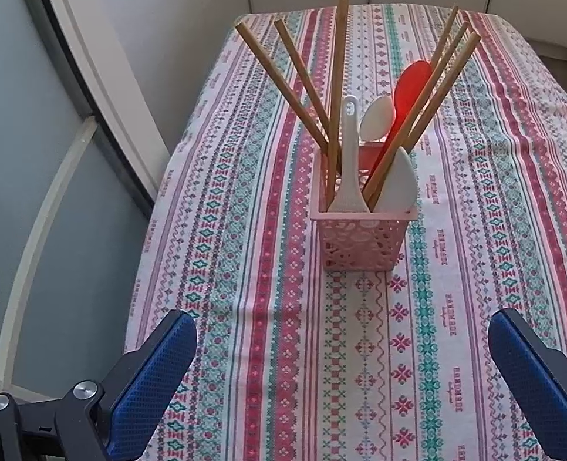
### What depth would a depth sensor at the camera report for the pink basket located at (364,241)? Report lengths in metres. No need to be exact. Leave out the unit.
0.29

### farther from camera: the tablecloth located at (459,244) than the bright red spoon located at (409,88)?
Yes

### Which is the closer of the two, pixel (535,134) or pixel (62,389)?
pixel (62,389)

### Assess if pixel (125,366) is at a larger distance from the camera than pixel (290,133).
No

### What is the true 3D distance from pixel (290,133) to the tablecloth located at (459,244)? Report lengths in metres. No need to be exact. Leave out the unit.
0.24

### What's the camera depth reading for pixel (223,226)? Report lengths in metres. No need to be exact. Leave out the unit.
0.38

